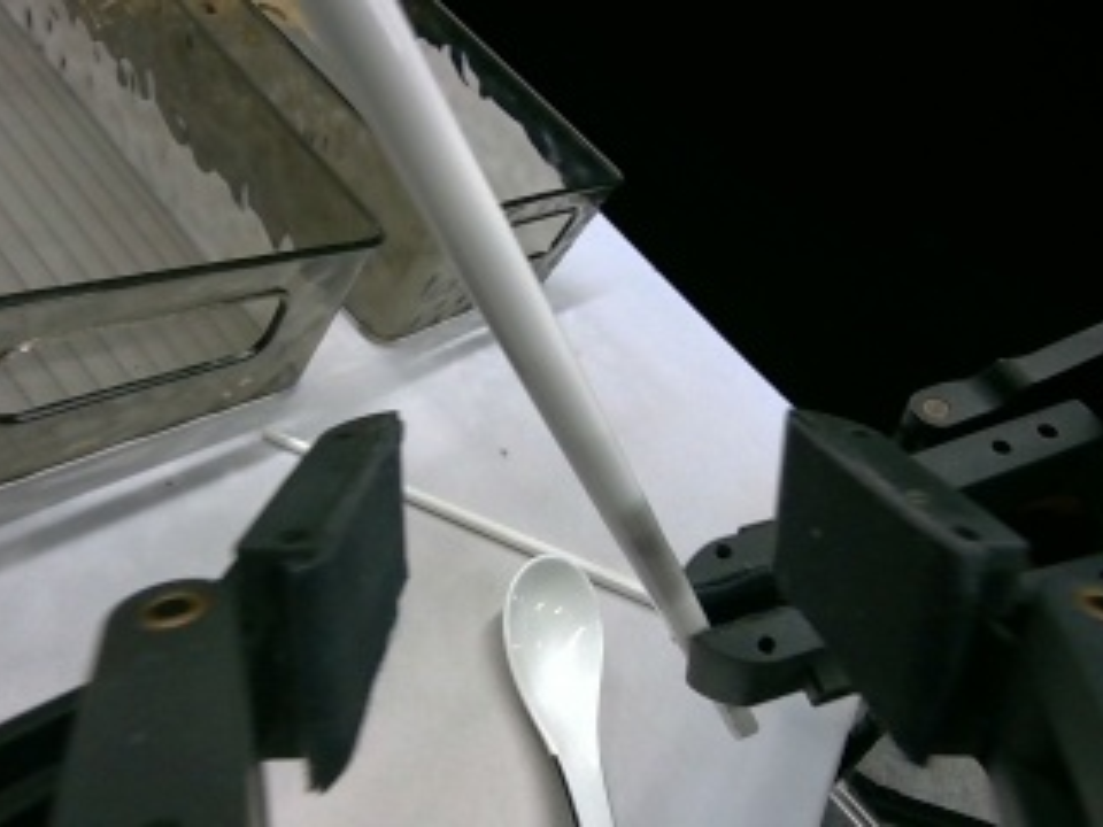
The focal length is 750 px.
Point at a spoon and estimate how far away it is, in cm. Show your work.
Pixel: (553, 611)
Opposite edges: (548, 556), (560, 772)
Apparent size = sqrt((560 - 548)^2 + (772 - 556)^2) = 216 px
Real size ≈ 7.2 cm
Depth = focal length * real size / apparent size = 750 * 7.2 / 216 = 25.0 cm
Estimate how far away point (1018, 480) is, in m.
0.145
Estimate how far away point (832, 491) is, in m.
0.084
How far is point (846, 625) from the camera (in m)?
0.082
